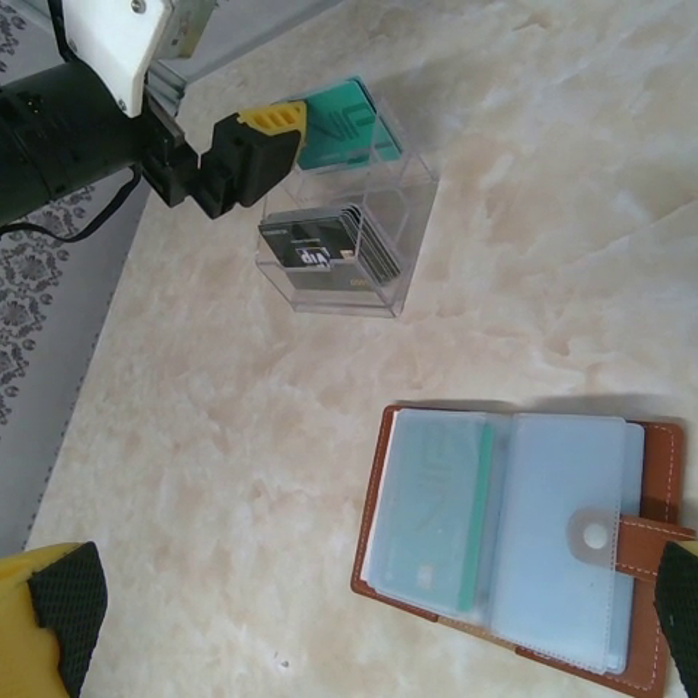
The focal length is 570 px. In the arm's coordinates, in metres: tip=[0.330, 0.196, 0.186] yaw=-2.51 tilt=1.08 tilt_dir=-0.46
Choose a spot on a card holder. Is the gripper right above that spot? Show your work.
Card holder: at (642, 537)
Going straight down, the gripper lands at: (685, 600)
Error right in the image: about -0.006 m
Error up in the image: about 0.022 m
Image right, in the arm's axes = (cos(yaw), sin(yaw)) = (cos(-2.51), sin(-2.51)) = (-0.807, -0.590)
Image up, in the arm's axes = (-sin(yaw), cos(yaw)) = (0.590, -0.807)
Move = error right * image right + error up * image up = -0.006 * (-0.807, -0.590) + 0.022 * (0.590, -0.807) = (0.018, -0.014) m
Target = tip + move = (0.330, 0.196) + (0.018, -0.014) = (0.348, 0.182) m
Length of the move = sqrt(0.018^2 + (-0.014)^2) = 0.023 m
Lined up (within 0.02 m)? 0.023 >= 0.02, so no
